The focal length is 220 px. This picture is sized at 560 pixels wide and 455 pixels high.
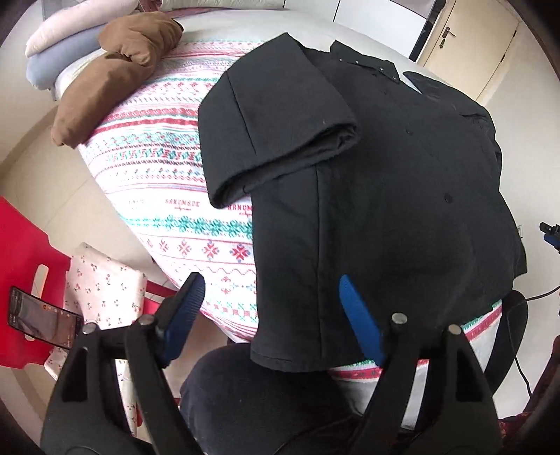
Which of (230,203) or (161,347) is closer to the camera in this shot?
(161,347)

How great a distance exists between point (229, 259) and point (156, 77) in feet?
1.40

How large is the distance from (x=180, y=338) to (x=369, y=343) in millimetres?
78

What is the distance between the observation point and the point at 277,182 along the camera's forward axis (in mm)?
219

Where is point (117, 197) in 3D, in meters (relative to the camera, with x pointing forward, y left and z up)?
(0.230, 0.203, 0.036)

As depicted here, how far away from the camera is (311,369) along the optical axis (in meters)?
0.14

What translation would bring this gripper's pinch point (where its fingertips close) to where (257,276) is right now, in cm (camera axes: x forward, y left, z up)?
(6.2, 1.3, -1.2)

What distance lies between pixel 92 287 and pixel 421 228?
20.69 inches

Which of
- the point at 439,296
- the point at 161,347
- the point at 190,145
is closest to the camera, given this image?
the point at 161,347

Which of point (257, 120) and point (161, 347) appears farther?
point (257, 120)

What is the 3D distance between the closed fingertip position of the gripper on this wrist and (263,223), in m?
0.09

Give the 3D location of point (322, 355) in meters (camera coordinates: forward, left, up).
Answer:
(0.144, -0.039, -0.102)

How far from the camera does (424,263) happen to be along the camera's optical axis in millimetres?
196

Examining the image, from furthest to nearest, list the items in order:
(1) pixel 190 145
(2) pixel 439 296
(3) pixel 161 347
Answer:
1. (1) pixel 190 145
2. (2) pixel 439 296
3. (3) pixel 161 347

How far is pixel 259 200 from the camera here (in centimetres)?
22.0

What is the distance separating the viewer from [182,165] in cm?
24.4

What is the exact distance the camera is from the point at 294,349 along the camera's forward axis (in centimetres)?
14.7

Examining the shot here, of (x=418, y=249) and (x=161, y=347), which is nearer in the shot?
(x=161, y=347)

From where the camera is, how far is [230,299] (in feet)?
0.65

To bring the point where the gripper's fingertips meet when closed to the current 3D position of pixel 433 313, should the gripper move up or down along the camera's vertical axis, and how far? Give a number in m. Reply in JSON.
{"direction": "down", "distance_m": 0.060}

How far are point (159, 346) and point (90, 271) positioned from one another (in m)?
0.38

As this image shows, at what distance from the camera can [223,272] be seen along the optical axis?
203 mm

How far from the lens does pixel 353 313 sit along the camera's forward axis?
3.65 inches

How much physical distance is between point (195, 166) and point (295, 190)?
0.13 meters

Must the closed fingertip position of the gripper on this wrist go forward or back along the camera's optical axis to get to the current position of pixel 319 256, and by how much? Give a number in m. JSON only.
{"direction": "forward", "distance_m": 0.056}

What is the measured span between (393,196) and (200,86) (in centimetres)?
37.1

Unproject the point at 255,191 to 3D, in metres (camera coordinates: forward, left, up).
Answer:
(0.222, 0.018, 0.034)
